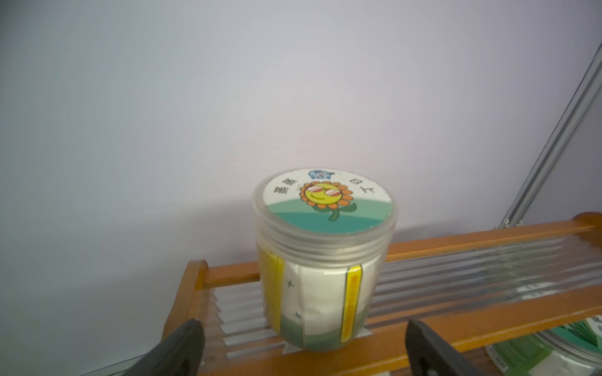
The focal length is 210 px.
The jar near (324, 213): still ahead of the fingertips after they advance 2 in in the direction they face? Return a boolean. false
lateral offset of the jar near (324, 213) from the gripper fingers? right 0.012 m
